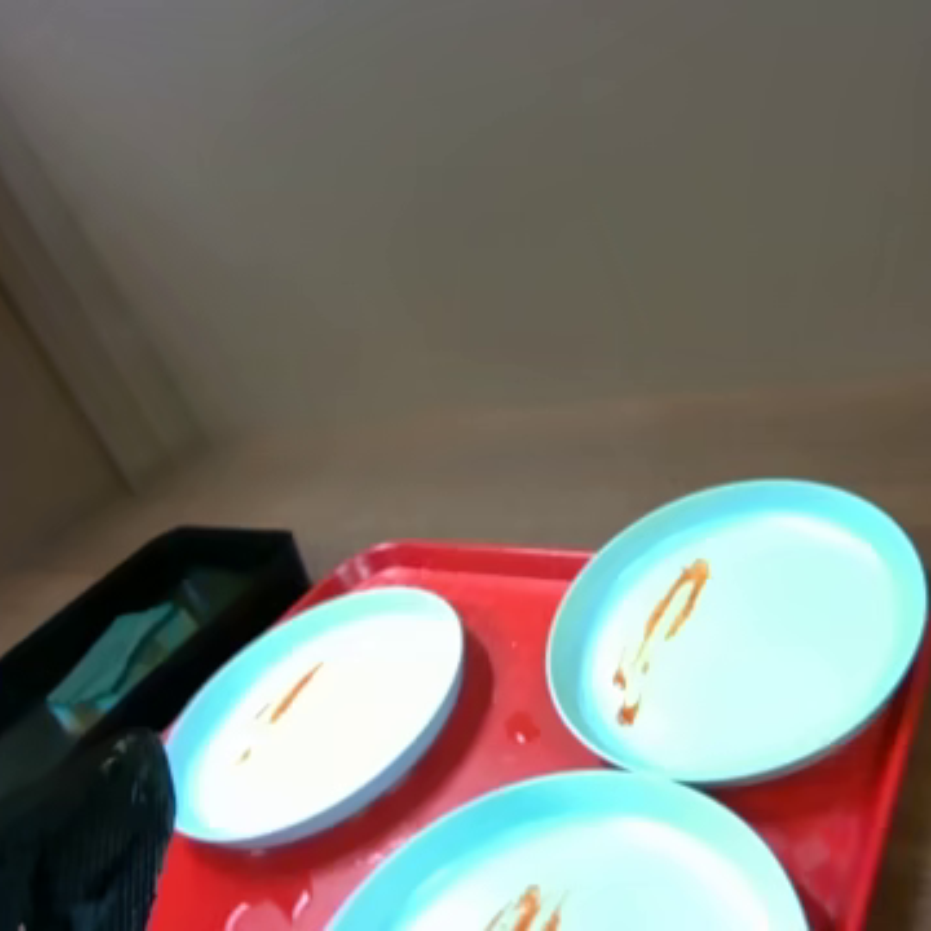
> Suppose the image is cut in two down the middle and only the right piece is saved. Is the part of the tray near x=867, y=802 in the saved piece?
yes
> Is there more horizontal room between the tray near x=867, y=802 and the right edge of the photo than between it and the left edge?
no
